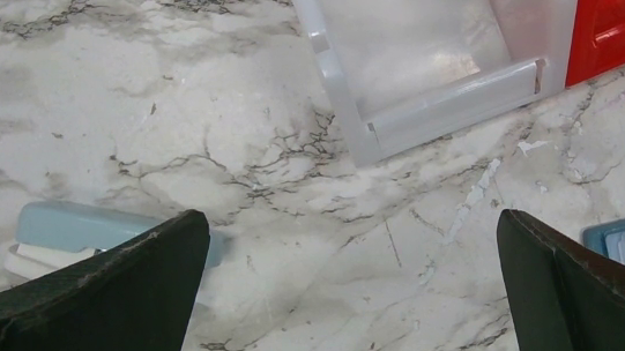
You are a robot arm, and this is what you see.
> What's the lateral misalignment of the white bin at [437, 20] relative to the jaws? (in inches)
1.7 inches to the right
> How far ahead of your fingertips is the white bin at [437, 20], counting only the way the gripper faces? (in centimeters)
16.8 centimeters
